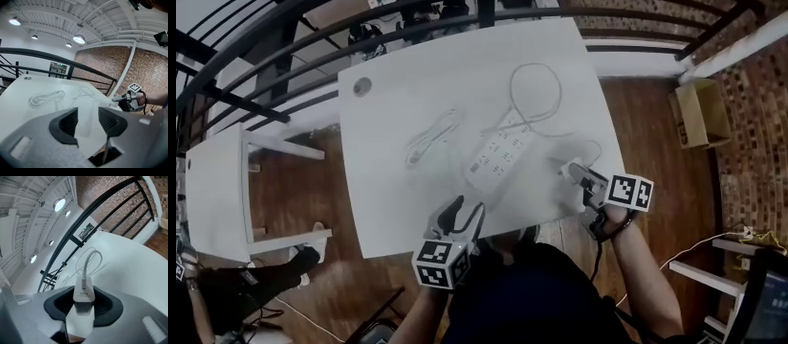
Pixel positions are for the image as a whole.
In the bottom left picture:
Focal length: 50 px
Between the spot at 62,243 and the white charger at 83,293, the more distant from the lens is the spot at 62,243.
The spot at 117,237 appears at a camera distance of 20.2 centimeters.
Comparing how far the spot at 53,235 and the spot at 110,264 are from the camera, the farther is the spot at 53,235.
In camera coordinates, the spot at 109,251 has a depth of 20.0 centimeters.
